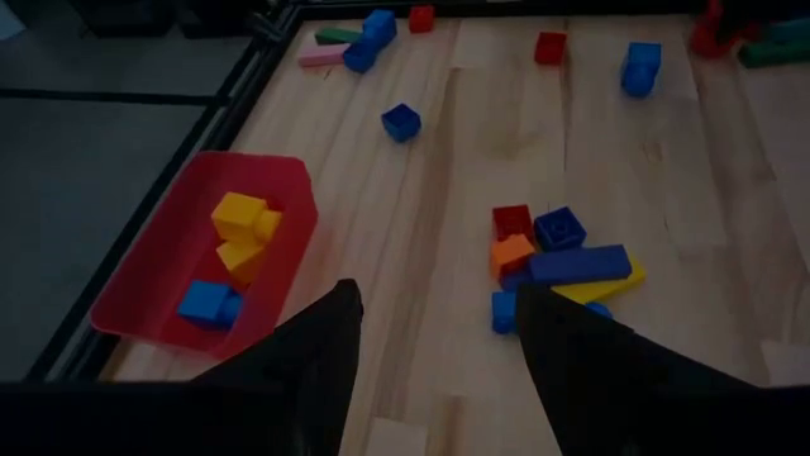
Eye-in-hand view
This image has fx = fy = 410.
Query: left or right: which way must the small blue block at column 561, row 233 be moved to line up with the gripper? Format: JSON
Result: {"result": "left"}
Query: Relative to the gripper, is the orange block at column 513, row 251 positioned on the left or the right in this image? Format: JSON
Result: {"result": "right"}
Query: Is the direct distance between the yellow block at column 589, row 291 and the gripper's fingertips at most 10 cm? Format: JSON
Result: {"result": false}
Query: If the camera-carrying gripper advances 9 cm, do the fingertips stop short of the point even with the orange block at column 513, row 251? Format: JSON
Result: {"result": true}
